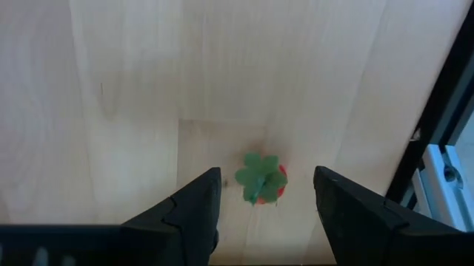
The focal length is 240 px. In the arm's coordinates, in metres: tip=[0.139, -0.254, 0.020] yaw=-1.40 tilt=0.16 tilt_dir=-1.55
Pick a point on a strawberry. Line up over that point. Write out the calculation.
Strawberry: at (262, 178)
Where the gripper would land: (248, 148)
Error right in the picture: about 0.004 m
Error up in the picture: about -0.011 m
Picture right, in the arm's axes = (cos(yaw), sin(yaw)) = (cos(-1.40), sin(-1.40)) = (0.170, -0.985)
Picture up, in the arm's axes = (-sin(yaw), cos(yaw)) = (0.985, 0.170)
Move = error right * picture right + error up * picture up = 0.004 * (0.170, -0.985) + (-0.011) * (0.985, 0.170) = (-0.010, -0.006) m
New position = tip + move = (0.139, -0.254) + (-0.010, -0.006) = (0.129, -0.260) m
Length of the move = sqrt((-0.010)^2 + (-0.006)^2) = 0.012 m
Lined up before the move (within 0.02 m)? 0.012 < 0.02, so yes
